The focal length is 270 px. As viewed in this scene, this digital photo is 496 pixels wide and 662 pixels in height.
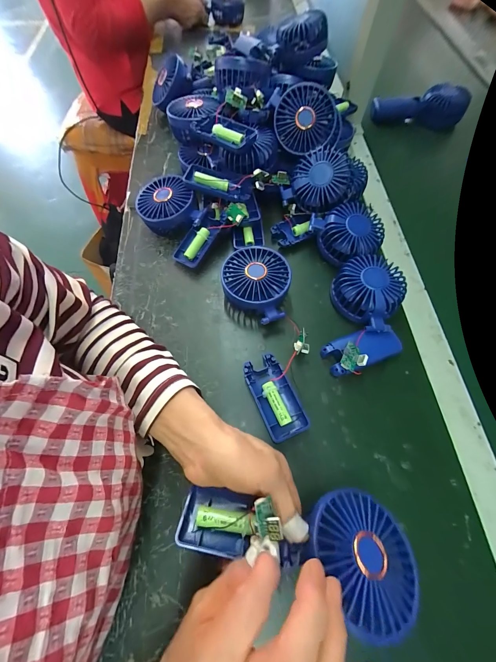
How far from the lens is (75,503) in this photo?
0.15m

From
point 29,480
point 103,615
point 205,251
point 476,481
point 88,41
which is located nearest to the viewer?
point 29,480

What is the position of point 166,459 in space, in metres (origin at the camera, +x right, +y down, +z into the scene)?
(-0.088, 0.137, 0.288)

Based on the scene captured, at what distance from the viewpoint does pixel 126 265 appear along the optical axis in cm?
39.3

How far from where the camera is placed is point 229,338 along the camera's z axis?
350 millimetres

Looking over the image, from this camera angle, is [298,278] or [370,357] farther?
[298,278]

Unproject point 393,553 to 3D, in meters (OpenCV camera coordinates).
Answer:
(0.114, 0.174, 0.210)

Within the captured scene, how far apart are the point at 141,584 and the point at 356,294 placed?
0.37 meters

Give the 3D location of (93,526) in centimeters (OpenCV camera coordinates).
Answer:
(-9.4, 11.9, 16.3)

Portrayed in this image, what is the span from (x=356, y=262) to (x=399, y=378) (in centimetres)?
15.4

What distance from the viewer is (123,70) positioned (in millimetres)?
692

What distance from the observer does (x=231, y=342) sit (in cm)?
34.7

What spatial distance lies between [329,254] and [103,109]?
851 millimetres

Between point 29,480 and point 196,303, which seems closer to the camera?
point 29,480

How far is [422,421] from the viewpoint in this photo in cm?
30.7

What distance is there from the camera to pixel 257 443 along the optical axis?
0.22 meters

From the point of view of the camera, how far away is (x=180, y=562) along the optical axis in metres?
0.25

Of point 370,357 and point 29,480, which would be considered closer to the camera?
point 29,480

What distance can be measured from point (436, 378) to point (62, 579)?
0.38 m

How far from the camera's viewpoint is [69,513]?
152 mm

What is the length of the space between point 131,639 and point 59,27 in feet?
3.53

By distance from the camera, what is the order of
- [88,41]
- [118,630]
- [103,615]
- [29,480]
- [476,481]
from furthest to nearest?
[88,41] → [476,481] → [118,630] → [103,615] → [29,480]

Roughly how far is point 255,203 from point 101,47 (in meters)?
0.68
